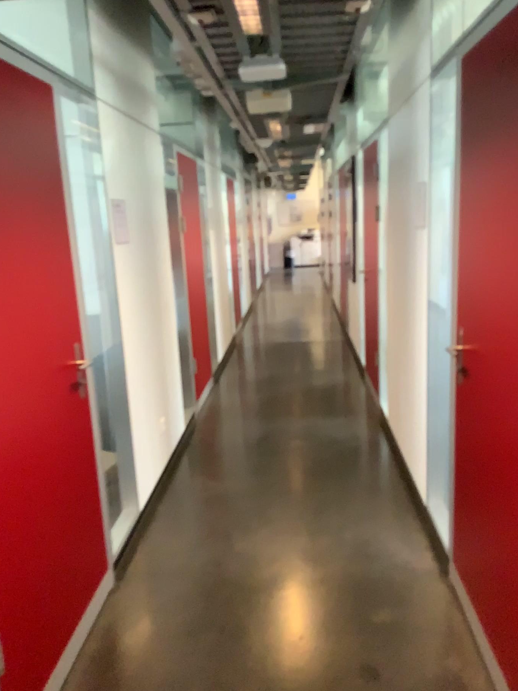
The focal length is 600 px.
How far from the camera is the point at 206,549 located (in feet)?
9.67

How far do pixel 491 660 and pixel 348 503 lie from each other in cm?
139

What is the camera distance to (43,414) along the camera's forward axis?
208cm

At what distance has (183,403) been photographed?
474 centimetres

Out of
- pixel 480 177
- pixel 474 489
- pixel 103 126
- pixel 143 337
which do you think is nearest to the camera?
pixel 480 177

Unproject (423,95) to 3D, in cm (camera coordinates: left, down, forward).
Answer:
(-79, -120, 287)

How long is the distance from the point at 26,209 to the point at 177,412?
269cm

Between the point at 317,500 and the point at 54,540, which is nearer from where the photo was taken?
the point at 54,540

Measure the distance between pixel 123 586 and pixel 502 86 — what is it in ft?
7.96

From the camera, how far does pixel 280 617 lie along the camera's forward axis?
95.5 inches

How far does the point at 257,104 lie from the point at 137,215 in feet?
3.56

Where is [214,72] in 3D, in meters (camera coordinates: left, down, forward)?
(0.23, -1.40, 3.08)

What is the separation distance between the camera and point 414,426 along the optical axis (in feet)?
10.8

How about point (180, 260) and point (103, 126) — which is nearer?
point (103, 126)

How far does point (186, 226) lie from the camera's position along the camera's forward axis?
4.89 meters

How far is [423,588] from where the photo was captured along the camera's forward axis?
8.38 feet

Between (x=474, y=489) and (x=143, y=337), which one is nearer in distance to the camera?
(x=474, y=489)

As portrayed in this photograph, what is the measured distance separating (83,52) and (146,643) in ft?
8.18

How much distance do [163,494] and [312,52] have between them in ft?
8.21

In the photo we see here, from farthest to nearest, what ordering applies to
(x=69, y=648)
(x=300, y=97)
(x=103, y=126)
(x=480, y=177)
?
(x=300, y=97)
(x=103, y=126)
(x=69, y=648)
(x=480, y=177)

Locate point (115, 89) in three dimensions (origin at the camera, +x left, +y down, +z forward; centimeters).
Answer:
(74, -132, 310)

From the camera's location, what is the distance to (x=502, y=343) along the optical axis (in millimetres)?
1922

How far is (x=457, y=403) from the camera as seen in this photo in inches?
82.9
